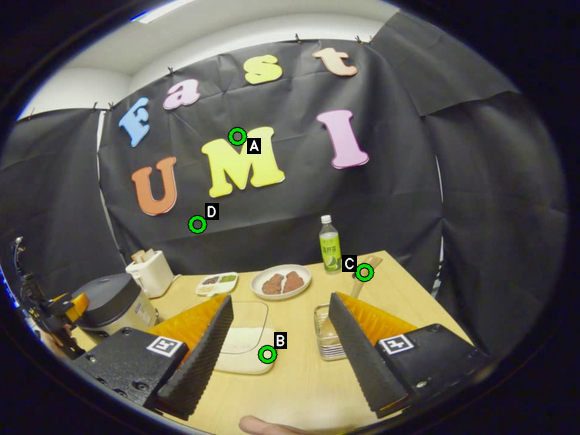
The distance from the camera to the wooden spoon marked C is 11.8 in.
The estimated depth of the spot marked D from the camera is 34.1 in.
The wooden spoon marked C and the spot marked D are 31.9 in apart.
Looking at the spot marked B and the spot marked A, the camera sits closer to the spot marked B.
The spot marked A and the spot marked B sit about 36.4 in from each other.
